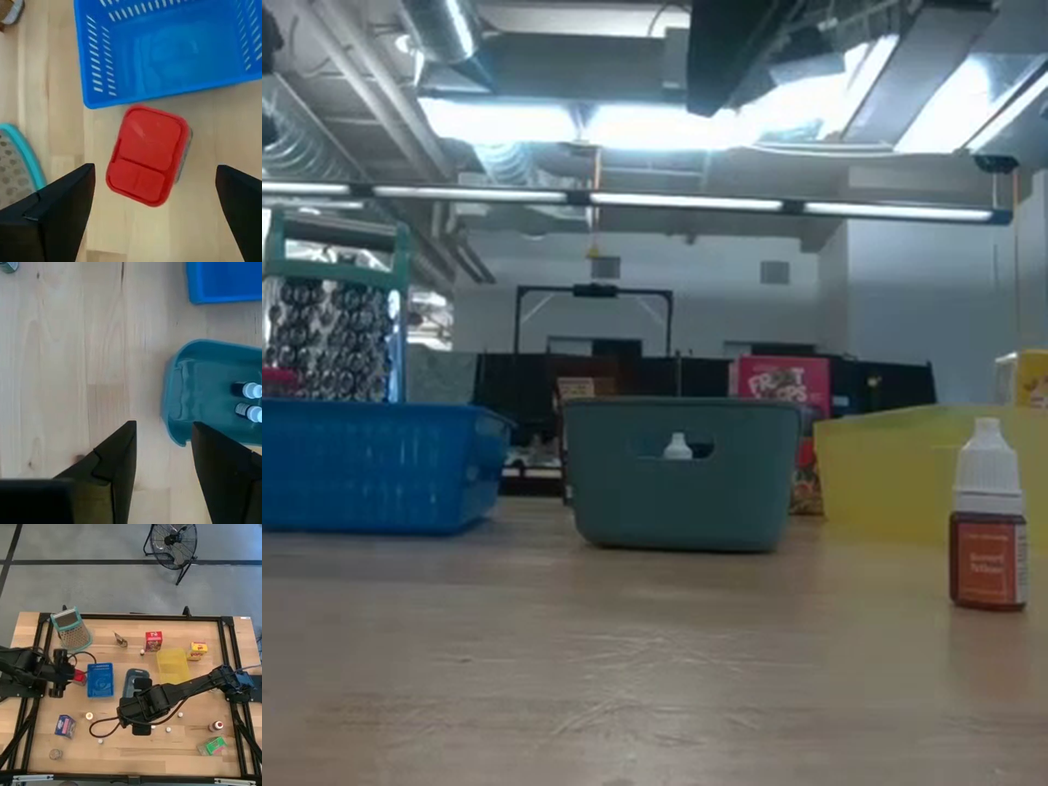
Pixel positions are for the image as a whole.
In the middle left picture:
[INFO] the grey-blue tray at (x=204, y=386) side-to-side offset: 6 centimetres right.
[INFO] the grey-blue tray at (x=204, y=386) distance to camera: 29 centimetres.
